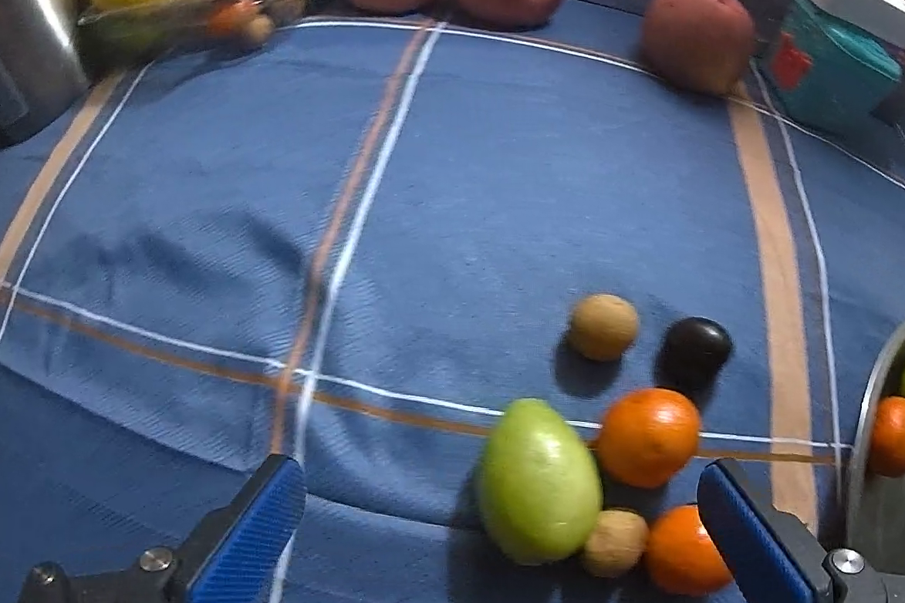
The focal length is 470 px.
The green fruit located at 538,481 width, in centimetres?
4.0 centimetres
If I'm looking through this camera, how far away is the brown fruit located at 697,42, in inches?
8.9 inches
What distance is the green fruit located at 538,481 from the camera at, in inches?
5.2 inches
